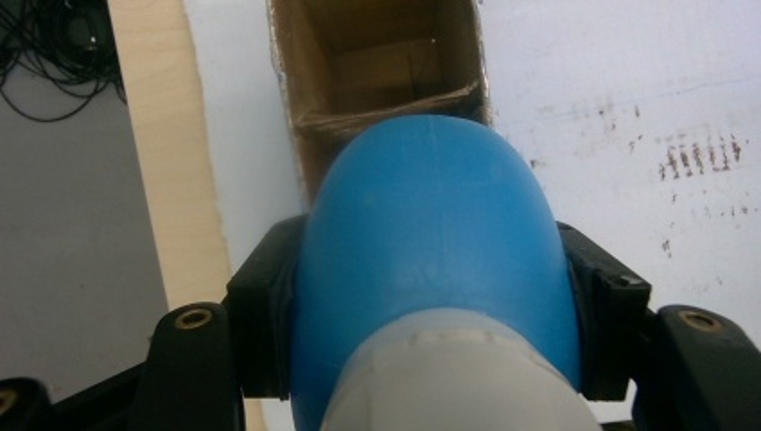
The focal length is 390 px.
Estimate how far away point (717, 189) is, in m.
0.353
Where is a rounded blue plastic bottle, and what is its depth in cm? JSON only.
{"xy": [431, 236], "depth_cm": 7.4}
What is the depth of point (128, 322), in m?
1.145
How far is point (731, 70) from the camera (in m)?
0.346
